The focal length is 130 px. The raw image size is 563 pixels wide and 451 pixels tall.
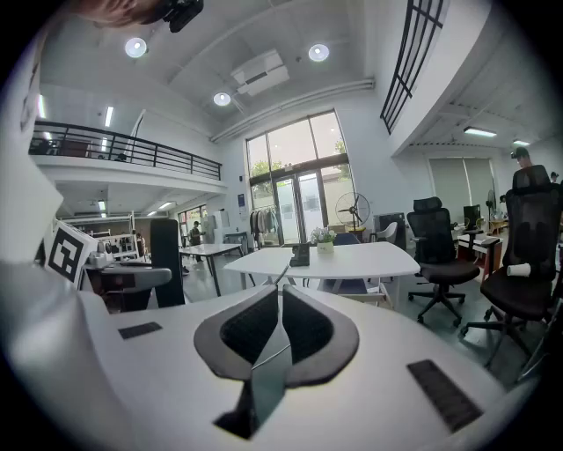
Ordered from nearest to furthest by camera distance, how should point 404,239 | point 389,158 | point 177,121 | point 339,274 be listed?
point 339,274, point 404,239, point 389,158, point 177,121

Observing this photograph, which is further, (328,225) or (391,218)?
(328,225)

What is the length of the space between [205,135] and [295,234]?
5.214 m

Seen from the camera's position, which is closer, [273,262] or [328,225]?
[273,262]

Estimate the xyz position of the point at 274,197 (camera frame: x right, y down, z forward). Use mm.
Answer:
(-261, -776, 4479)

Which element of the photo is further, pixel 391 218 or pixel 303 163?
pixel 303 163

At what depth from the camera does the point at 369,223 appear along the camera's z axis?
313.5cm

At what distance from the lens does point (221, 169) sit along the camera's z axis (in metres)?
5.041

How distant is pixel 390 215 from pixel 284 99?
485.5 centimetres

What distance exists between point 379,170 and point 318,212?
2.114 m

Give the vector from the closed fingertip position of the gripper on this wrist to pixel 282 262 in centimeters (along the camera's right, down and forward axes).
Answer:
(1.5, 22.7, 76.3)

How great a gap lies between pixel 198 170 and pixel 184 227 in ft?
11.892

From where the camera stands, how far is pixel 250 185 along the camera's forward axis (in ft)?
15.724

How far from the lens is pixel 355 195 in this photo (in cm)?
337.6

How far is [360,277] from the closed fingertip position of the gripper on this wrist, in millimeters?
549

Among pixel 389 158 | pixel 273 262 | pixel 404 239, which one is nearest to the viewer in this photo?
pixel 273 262

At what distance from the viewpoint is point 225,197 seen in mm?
4969

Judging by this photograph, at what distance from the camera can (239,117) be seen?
4429 mm

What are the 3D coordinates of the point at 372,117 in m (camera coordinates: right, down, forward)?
(2.657, -3.007, 2.843)

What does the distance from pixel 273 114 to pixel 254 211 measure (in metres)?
3.531

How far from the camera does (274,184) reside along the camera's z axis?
449.7 cm

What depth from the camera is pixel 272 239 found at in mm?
4665

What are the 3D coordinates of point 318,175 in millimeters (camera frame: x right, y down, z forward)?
(1137, -1401, 3962)

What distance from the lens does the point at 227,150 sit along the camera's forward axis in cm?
492.0

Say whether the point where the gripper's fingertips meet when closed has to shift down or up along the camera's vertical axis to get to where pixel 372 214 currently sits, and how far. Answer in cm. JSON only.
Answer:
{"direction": "up", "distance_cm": 21.1}

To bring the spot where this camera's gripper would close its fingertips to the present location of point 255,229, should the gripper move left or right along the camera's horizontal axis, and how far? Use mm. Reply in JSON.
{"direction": "left", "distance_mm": 840}

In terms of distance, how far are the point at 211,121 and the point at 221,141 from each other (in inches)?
37.80
